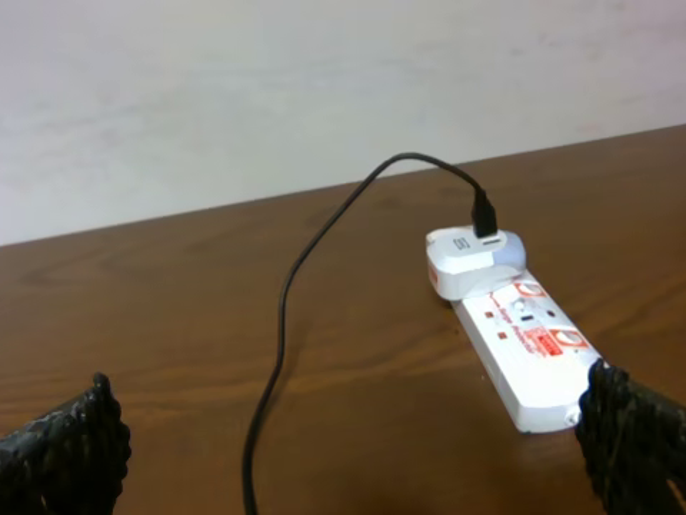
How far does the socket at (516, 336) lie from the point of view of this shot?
11.7 inches
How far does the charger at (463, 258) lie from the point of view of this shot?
13.0 inches
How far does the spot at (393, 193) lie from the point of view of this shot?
22.5 inches
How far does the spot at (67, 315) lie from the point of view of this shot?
17.9 inches
